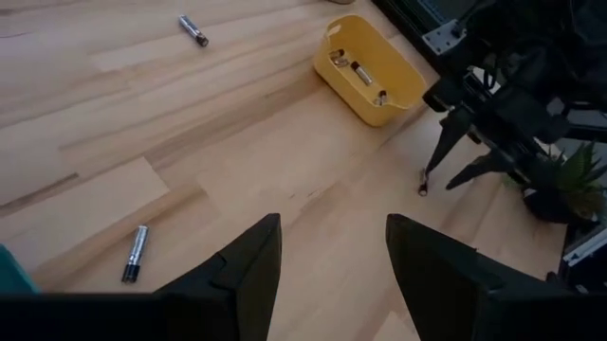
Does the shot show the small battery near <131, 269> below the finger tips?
Yes.
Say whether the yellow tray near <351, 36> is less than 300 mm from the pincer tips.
No.
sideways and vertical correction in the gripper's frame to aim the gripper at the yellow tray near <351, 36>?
Right 57 mm, up 92 mm.
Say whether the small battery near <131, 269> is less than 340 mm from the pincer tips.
Yes.
